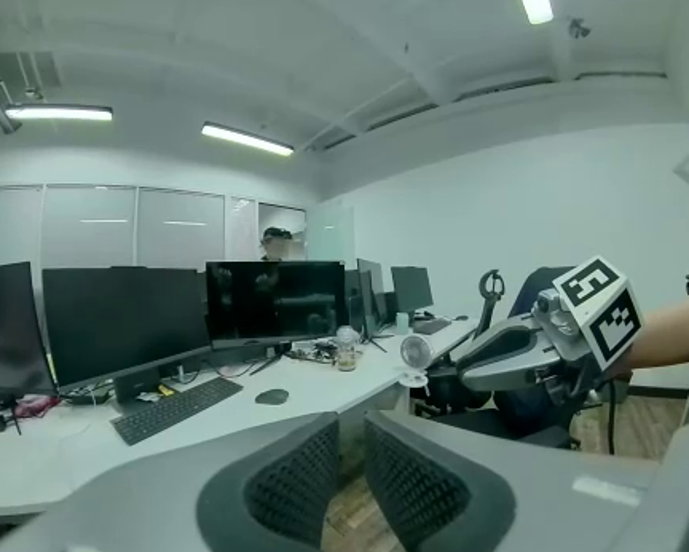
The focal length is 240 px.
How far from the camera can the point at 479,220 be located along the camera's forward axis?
2642mm

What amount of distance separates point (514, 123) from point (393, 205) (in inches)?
76.90

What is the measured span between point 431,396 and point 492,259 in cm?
205.8

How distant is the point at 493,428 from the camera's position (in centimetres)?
85.8

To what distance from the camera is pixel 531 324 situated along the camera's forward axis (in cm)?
22.6

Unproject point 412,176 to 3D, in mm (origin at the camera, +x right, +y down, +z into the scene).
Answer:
(950, -1430, 3241)

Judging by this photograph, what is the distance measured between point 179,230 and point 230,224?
730 millimetres

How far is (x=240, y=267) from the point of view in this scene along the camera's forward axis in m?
0.948

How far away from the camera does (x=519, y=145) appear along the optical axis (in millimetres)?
2328

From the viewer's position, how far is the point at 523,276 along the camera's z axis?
7.511 ft

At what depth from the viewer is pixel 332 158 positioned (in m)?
4.279

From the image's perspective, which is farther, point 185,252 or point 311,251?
point 311,251

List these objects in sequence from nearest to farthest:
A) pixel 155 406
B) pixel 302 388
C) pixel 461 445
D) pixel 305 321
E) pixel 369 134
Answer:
pixel 461 445
pixel 155 406
pixel 302 388
pixel 305 321
pixel 369 134

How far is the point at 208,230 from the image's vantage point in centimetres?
311.6

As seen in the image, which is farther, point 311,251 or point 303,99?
point 311,251

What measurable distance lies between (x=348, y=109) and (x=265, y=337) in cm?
358.8

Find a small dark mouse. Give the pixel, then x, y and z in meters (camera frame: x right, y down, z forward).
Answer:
[270,399], at (-0.238, 0.388, 0.688)

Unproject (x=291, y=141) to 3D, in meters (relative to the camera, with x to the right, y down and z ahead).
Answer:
(-0.905, -2.282, 3.780)
